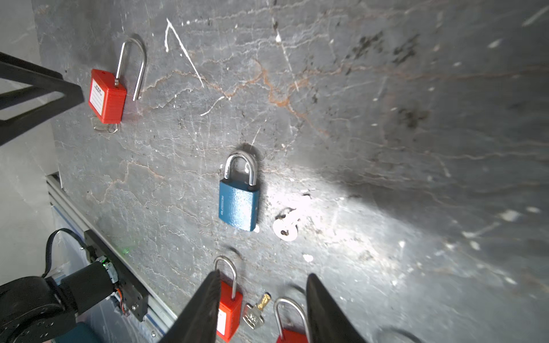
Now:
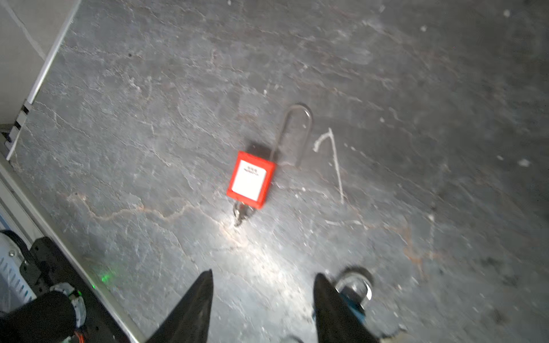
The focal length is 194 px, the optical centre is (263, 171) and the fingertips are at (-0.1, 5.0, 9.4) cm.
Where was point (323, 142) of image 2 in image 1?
[168, 37]
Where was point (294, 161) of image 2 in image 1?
[161, 73]
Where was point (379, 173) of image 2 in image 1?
[216, 29]
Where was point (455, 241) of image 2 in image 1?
[314, 48]
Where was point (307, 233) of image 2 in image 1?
[194, 137]
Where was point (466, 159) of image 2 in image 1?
out of view
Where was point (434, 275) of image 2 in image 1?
[309, 108]
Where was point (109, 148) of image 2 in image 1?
[85, 148]
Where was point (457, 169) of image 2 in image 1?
out of view
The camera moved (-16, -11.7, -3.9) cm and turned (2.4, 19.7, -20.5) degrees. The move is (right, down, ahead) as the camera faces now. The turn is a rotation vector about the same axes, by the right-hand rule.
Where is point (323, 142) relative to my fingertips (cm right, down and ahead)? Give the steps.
In image 1: (168, 37)
Lens distortion: small
Corrected for the turn = (168, 37) rotated by (-2.4, -19.7, 20.5) degrees = (141, -20)
Shift in x = 141 - 323 = -182 px
Pixels from centre = 141 - 263 = -122 px
Depth = (focal length * move right - pixels from centre * move ahead) / shift = (194 * (-16) - (-122) * (-3.9)) / (-182) = (-3104 - 475.8) / (-182) = -3579.8 / (-182) = 19.7 cm
Right of the camera = (x - centre x) * depth / focal length = (323 - 263) * 19.7 / 194 = 6.1 cm
Down from the camera = (y - centre y) * depth / focal length = (142 - 171) * 19.7 / 194 = -2.9 cm
Offset = (right, down, depth) - fingertips = (6.1, -2.9, 19.7) - (-0.1, 5.0, 9.4) = (6.2, -7.9, 10.3) cm
If I closed now, would that point be between the fingertips? no
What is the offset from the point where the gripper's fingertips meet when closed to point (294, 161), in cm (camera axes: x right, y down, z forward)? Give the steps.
In image 1: (161, 73)
Lens distortion: small
Corrected for the turn = (161, 73) rotated by (-2.4, -19.7, 20.5) degrees = (114, 11)
Shift in x = 114 - 294 = -180 px
Pixels from centre = 114 - 263 = -149 px
Depth = (focal length * move right - pixels from centre * move ahead) / shift = (194 * (-16) - (-149) * (-3.9)) / (-180) = (-3104 - 581.1) / (-180) = -3685.1 / (-180) = 20.5 cm
Right of the camera ≈ 3.4 cm
Down from the camera ≈ -1.0 cm
Offset = (right, down, depth) - fingertips = (3.4, -1.0, 20.5) - (-0.1, 5.0, 9.4) = (3.5, -6.0, 11.1) cm
If I closed now, would that point be between the fingertips? no
